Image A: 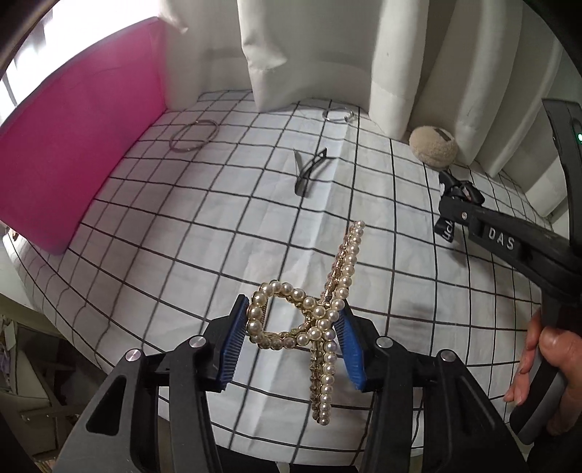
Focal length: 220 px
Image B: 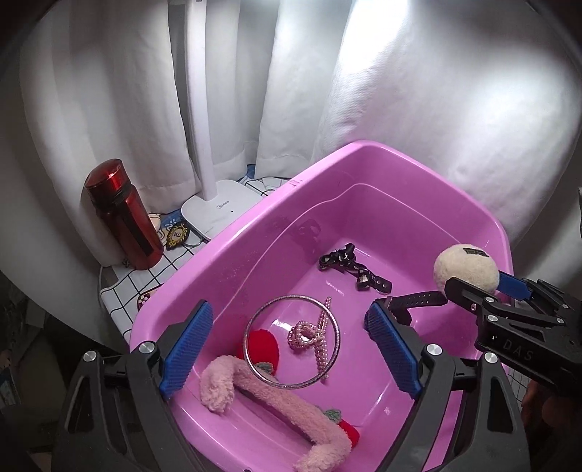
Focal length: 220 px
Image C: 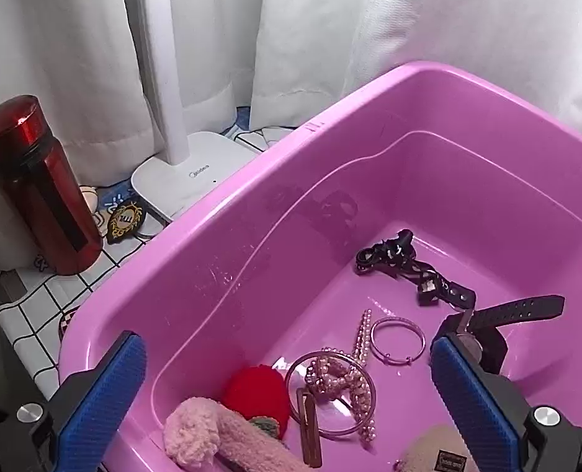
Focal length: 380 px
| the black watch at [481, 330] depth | 26.2 cm |
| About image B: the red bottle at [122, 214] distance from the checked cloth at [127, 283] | 13.6 cm |
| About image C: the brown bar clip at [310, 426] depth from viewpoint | 26.5 cm |
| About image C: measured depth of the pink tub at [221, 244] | 18.4 cm |
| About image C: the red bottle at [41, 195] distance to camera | 27.7 cm |
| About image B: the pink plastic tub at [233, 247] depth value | 15.2 cm |
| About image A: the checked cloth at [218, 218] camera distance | 19.6 cm |
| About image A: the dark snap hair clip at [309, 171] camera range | 22.4 cm |
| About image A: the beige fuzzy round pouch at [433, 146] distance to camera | 21.3 cm |
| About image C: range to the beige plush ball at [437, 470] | 21.4 cm |
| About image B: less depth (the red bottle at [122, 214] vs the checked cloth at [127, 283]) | the red bottle |
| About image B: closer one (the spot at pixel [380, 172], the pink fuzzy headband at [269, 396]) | the pink fuzzy headband at [269, 396] |
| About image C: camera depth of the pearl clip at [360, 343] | 31.4 cm |
